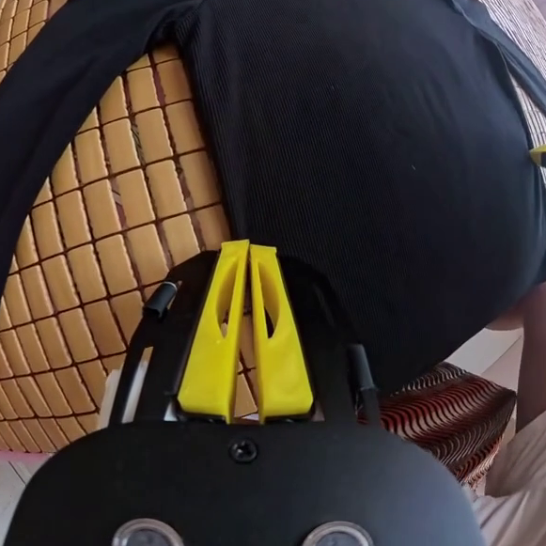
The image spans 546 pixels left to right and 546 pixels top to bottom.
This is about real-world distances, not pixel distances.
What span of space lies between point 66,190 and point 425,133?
0.309m

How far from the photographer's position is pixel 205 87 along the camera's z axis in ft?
0.514

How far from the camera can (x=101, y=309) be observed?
6.32 inches

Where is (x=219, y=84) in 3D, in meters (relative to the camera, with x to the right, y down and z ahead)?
(-0.038, -0.137, 0.159)

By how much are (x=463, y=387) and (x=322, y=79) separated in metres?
0.533

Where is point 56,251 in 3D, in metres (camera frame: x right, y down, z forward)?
(-0.153, -0.011, 0.149)

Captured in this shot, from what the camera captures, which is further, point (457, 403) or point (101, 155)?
point (457, 403)

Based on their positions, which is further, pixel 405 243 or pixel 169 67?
pixel 405 243

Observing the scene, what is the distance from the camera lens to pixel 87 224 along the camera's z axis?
153mm

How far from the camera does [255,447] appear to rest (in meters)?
0.051

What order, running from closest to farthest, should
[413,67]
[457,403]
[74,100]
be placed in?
[74,100] → [413,67] → [457,403]

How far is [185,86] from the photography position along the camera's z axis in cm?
15.6

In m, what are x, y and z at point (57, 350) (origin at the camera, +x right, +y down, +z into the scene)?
(-0.159, 0.063, 0.155)

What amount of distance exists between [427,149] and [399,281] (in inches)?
4.95

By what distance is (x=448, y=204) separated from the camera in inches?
8.65

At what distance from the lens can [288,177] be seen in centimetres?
18.0

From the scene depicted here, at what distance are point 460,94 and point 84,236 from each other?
0.402 meters

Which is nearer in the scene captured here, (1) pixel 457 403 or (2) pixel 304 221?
(2) pixel 304 221

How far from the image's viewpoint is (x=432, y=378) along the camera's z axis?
17.99 inches

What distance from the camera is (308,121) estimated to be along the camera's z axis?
0.587ft

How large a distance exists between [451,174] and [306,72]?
170mm

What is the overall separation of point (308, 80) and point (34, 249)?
0.820 feet

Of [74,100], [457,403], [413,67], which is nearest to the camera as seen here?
[74,100]
